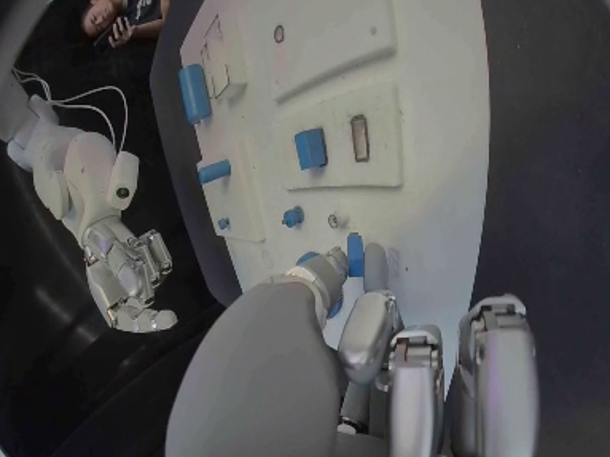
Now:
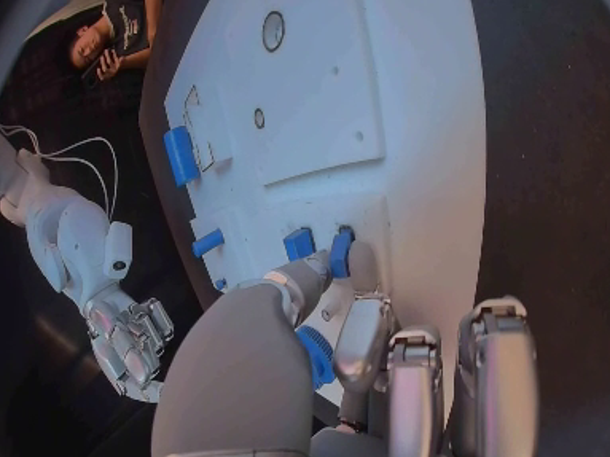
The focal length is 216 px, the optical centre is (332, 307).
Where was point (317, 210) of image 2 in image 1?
[330, 110]
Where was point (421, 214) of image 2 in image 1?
[432, 99]
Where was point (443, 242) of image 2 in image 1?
[455, 126]
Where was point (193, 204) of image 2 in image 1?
[200, 146]
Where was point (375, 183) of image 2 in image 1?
[387, 76]
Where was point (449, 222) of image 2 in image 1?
[460, 105]
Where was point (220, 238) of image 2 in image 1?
[227, 168]
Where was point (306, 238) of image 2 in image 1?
[318, 137]
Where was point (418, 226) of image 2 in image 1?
[429, 112]
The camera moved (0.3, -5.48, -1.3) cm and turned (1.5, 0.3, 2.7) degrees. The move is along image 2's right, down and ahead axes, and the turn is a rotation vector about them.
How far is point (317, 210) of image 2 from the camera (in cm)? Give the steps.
Match in image 1: (330, 110)
Lens distortion: too large to triangulate
Depth by eye ≈ 14.4 cm
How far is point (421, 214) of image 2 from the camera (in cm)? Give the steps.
Match in image 1: (432, 99)
Lens distortion: too large to triangulate
Depth by eye ≈ 11.1 cm
